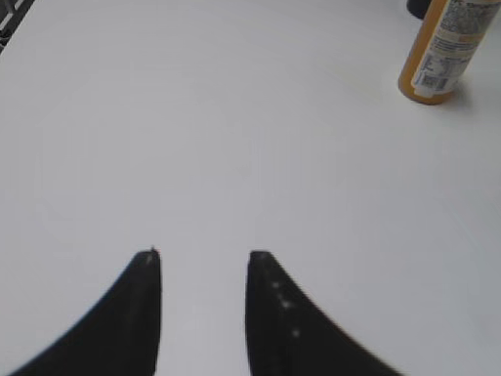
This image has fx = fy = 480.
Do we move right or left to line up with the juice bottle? right
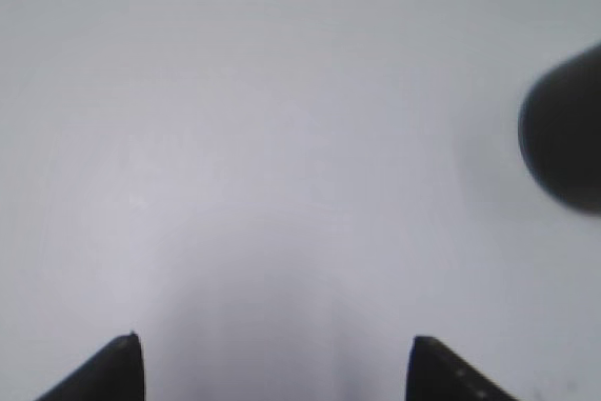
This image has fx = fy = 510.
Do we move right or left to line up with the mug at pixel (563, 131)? right
